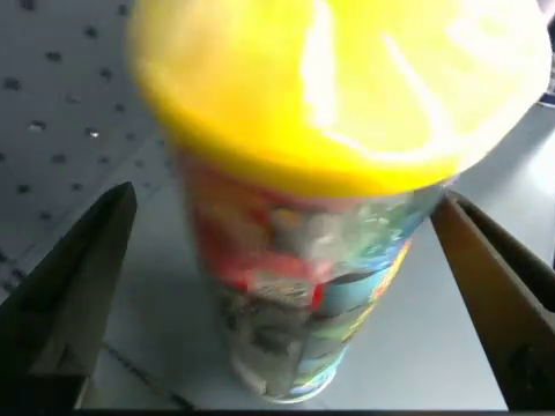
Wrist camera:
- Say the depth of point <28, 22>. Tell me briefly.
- Seen from the camera, point <28, 22> lies at a depth of 17.8 centimetres.
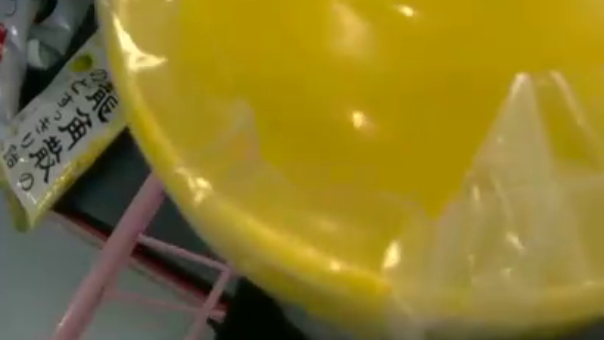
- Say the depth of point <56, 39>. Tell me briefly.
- Seen from the camera, point <56, 39> lies at a depth of 55.8 centimetres.
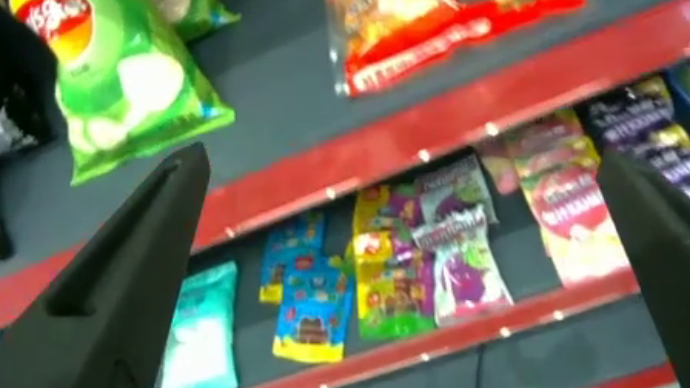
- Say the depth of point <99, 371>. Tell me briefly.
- Seen from the camera, point <99, 371> lies at a depth of 7.5 centimetres.
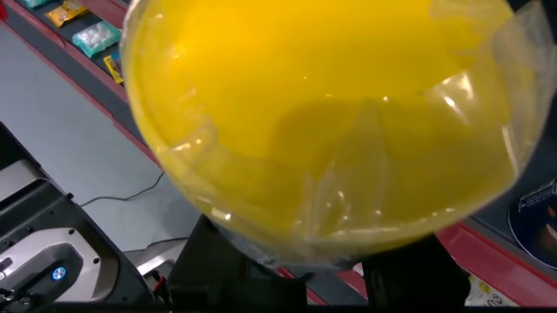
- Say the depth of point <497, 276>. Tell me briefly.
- Seen from the camera, point <497, 276> lies at a depth of 24.4 centimetres.
